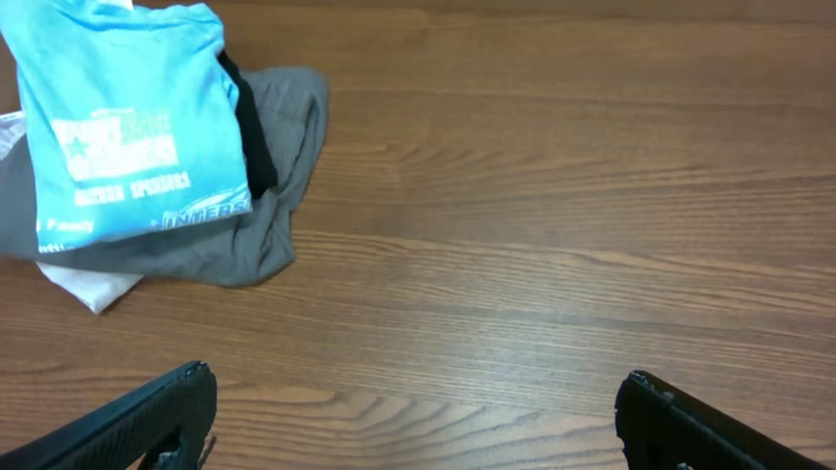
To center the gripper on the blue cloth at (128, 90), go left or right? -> left
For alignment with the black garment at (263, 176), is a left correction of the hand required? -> yes
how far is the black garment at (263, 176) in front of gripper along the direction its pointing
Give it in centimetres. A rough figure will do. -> approximately 33 centimetres
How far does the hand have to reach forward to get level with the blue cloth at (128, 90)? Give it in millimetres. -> approximately 305 millimetres
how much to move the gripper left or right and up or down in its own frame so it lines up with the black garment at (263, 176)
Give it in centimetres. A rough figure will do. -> left by 16 centimetres, down by 6 centimetres
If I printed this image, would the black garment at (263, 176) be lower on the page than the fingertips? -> no
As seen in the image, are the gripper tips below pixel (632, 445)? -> no
